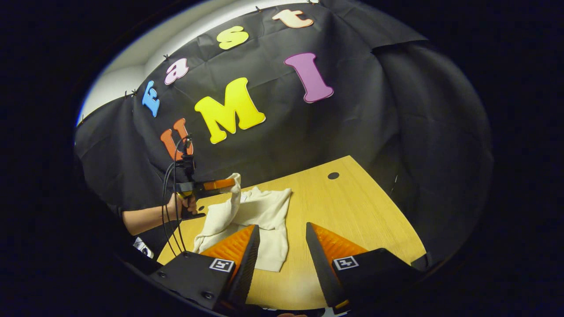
Tell me: pixel (387,150) or the wooden counter located at (352,211), which is nearer the camera? The wooden counter located at (352,211).
If you measured straight from pixel (334,124) to pixel (224,200) with a ruler, what would you get? 798 mm.
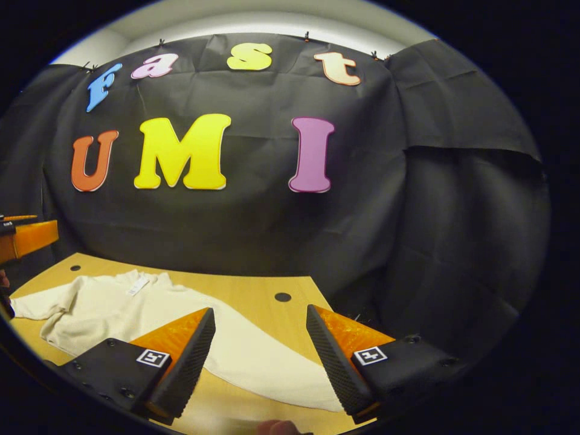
If you measured straight from pixel (251,117) to pixel (208,267) with a ruler, what would you get? 646 mm.
